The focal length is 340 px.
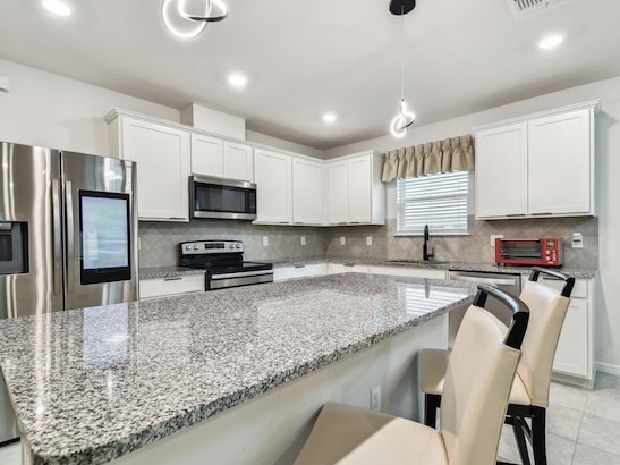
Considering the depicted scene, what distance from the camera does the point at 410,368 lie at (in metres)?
1.58

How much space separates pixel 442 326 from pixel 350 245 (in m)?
3.06

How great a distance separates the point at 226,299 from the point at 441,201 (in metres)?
3.29

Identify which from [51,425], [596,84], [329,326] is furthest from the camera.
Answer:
[596,84]

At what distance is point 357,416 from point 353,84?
276cm

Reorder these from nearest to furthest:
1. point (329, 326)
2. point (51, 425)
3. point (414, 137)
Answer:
point (51, 425) → point (329, 326) → point (414, 137)

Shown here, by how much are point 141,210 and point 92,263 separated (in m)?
0.72

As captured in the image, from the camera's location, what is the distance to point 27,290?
2069 millimetres

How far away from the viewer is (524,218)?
3.24 m

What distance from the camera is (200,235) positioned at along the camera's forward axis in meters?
3.71

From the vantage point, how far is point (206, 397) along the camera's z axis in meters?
0.57

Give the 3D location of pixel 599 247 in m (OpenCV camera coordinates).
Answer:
(2.56, 0.14, 3.00)

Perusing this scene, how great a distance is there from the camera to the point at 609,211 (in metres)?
2.96

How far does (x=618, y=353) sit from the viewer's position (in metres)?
2.94

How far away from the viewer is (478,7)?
79.4 inches

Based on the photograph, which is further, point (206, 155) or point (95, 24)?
point (206, 155)

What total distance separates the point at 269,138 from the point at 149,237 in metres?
2.06

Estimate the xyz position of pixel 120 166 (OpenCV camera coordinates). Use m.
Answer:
(-1.42, -0.50, 2.53)

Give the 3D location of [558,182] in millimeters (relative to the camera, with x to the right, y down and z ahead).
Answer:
(2161, -439, 2952)

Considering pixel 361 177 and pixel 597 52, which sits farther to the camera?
pixel 361 177

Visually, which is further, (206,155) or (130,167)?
(206,155)

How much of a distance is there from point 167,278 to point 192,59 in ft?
5.75

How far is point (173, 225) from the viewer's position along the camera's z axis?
137 inches
